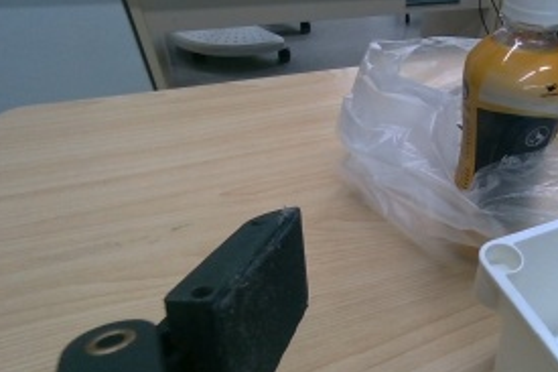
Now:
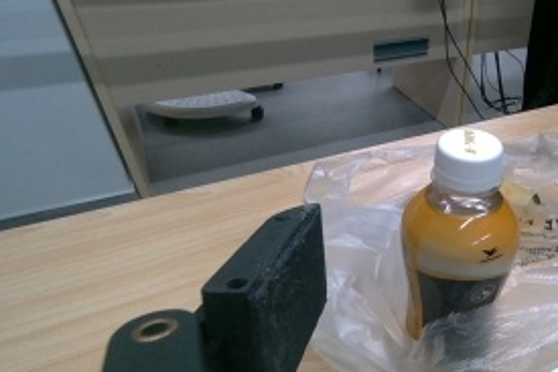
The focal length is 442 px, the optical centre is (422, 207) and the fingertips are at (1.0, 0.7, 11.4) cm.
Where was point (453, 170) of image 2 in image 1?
[523, 0]
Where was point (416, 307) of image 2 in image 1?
[469, 156]
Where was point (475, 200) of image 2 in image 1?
[541, 35]
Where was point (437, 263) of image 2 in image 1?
[499, 97]
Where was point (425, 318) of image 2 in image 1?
[477, 165]
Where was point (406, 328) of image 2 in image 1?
[456, 182]
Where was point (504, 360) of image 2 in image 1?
[555, 189]
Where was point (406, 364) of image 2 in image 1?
[463, 191]
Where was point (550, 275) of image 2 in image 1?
out of view
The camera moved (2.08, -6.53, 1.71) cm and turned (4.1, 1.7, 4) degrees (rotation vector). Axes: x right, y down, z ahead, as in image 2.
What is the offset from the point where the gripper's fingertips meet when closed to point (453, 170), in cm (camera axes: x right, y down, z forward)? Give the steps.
Match in image 1: (523, 0)
Lens distortion: small
Without the rotation = (523, 0) rotated by (-4.1, -1.7, -4) degrees = (493, 33)
Parallax in y = 33 - 170 = -137 px
Pixels from centre = 33 - 207 = -174 px
Depth = (focal length · move down - pixels from centre · move ahead) / parallax = (442 · (-6.53) - (-174) · 1.71) / (-137) = (-2886.26 - (-297.54)) / (-137) = -2588.72 / (-137) = 18.9 cm
Right of the camera = (x - centre x) · depth / focal length = (453 - 422) · 18.9 / 442 = 1.3 cm
Down from the camera = (y - centre y) · depth / focal length = (170 - 207) · 18.9 / 442 = -1.6 cm
From the fingertips = (right, down, depth) - fingertips = (1.3, -1.6, 18.9) - (1.0, 0.7, 11.4) = (0.3, -2.3, 7.5) cm
Is that point where the fingertips would close? no
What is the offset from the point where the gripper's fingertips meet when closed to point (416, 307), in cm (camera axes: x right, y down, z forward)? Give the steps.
Match in image 1: (469, 156)
Lens distortion: small
Without the rotation = (469, 156) rotated by (-4.1, -1.7, -4) degrees = (453, 185)
Parallax in y = 185 - 307 = -122 px
Pixels from centre = 185 - 207 = -22 px
Depth = (focal length · move down - pixels from centre · move ahead) / parallax = (442 · (-6.53) - (-22) · 1.71) / (-122) = (-2886.26 - (-37.62)) / (-122) = -2848.64 / (-122) = 23.3 cm
Right of the camera = (x - centre x) · depth / focal length = (416 - 422) · 23.3 / 442 = -0.3 cm
Down from the camera = (y - centre y) · depth / focal length = (307 - 207) · 23.3 / 442 = 5.3 cm
From the fingertips = (right, down, depth) - fingertips = (-0.3, 5.3, 23.3) - (1.0, 0.7, 11.4) = (-1.3, 4.6, 11.9) cm
Is that point where the fingertips would close? no
